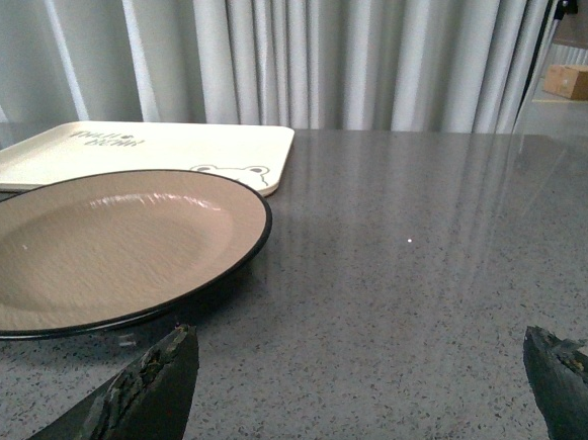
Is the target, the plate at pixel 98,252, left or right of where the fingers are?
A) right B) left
B)
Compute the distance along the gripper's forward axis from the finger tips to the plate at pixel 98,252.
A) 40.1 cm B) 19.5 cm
B)
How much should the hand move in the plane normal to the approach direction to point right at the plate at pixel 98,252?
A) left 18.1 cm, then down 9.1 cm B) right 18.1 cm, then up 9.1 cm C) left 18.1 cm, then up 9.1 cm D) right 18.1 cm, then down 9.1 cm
A)
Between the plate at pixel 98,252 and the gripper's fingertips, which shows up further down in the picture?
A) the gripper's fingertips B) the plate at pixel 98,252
A)
